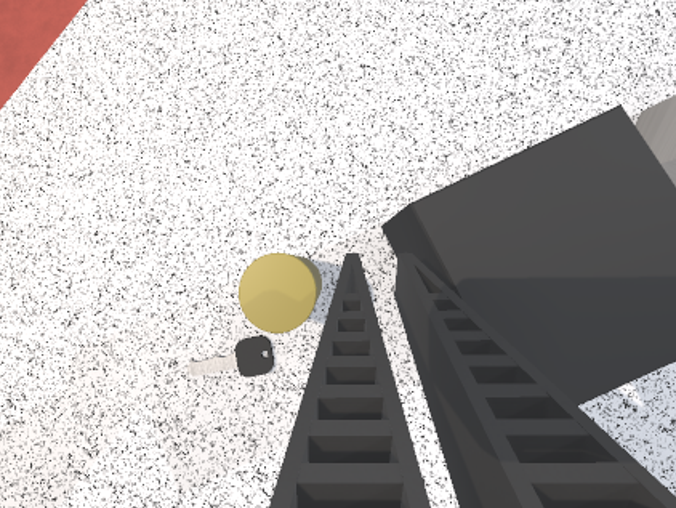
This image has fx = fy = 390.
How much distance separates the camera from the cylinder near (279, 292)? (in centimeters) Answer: 15.4cm
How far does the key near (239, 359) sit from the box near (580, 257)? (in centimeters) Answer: 16.5cm
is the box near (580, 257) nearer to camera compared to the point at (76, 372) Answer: yes
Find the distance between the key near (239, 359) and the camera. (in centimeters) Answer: 21.7cm
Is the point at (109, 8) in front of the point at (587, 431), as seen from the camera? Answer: no
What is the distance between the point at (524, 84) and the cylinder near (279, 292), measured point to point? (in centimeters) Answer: 18.6cm
